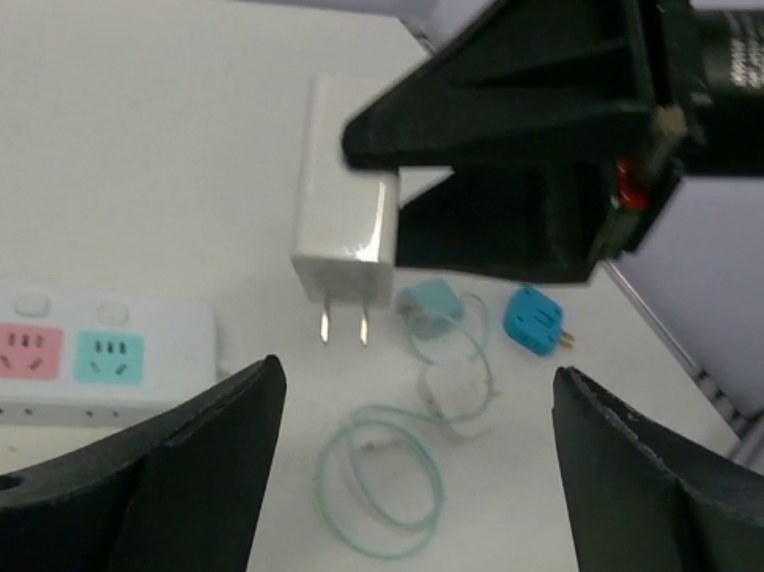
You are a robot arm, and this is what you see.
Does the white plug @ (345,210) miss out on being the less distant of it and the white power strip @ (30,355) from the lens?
No.
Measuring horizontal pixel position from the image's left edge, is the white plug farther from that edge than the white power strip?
Yes.
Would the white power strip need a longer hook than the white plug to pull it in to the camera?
Yes.
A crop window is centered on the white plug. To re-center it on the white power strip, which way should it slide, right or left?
Left.
